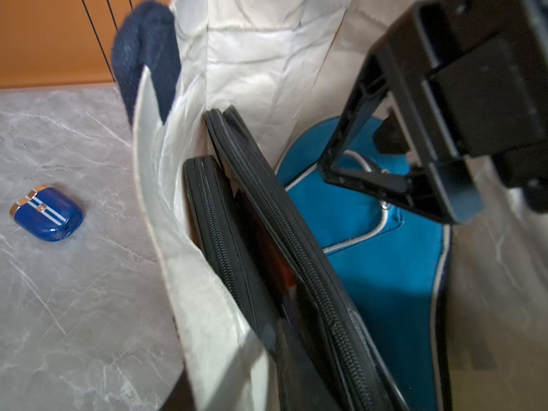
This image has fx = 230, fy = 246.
What's the camera's distance to the spot at pixel (120, 75) in m? No need to be exact. Just the number. 0.09
What's the camera's distance to the spot at pixel (398, 247) in m? No need to be exact. Just the number. 0.21
What's the camera's distance to the spot at pixel (247, 36) in m? No need to be exact. Just the number. 0.15
What's the camera's distance to the spot at pixel (226, 24) in m? No need to be exact. Just the number. 0.14
What's the camera's distance to the spot at pixel (188, 73) in m? No need to be exact. Just the number. 0.13
What's the camera's distance to the spot at pixel (101, 30) in m? No need to be exact. Just the number. 0.38
